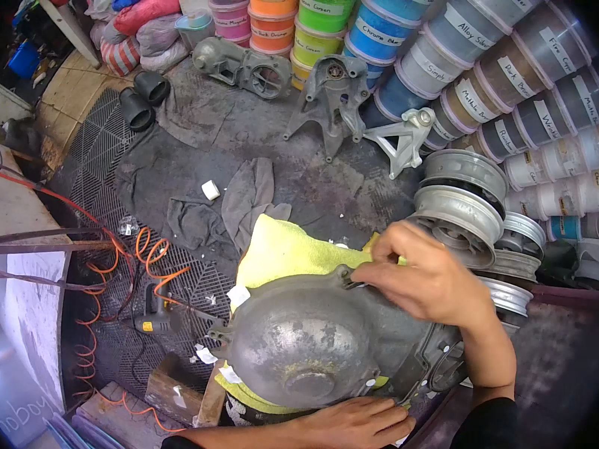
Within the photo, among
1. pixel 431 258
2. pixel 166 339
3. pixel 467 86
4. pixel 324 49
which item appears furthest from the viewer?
pixel 166 339

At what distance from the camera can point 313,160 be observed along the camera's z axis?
2.546 ft

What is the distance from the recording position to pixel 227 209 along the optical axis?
2.347ft

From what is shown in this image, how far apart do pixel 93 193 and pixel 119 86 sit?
53.6 centimetres

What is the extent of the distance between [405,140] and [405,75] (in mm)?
221

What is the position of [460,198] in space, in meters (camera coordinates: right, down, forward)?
(0.450, -0.069, 0.524)

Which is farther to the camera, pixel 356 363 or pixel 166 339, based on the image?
pixel 166 339

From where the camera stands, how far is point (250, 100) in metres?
0.76

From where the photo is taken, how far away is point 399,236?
17.6 cm

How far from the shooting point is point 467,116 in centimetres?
47.3

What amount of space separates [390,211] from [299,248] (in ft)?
2.10

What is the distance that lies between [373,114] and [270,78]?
1.309ft

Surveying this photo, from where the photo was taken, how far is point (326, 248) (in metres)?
0.28

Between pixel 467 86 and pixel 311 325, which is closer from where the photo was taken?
pixel 311 325

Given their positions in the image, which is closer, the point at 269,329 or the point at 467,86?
the point at 269,329

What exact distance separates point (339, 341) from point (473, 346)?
176 mm

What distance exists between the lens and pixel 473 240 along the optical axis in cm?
58.1

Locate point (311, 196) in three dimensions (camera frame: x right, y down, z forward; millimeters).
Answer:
(40, -95, 770)

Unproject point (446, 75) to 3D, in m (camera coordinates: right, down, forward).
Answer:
(0.371, -0.367, 0.393)

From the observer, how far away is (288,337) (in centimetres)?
18.1

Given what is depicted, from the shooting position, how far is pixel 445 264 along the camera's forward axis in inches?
6.30

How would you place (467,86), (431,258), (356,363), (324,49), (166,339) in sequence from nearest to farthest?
(431,258) < (356,363) < (467,86) < (324,49) < (166,339)

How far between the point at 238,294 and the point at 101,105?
117.2 centimetres
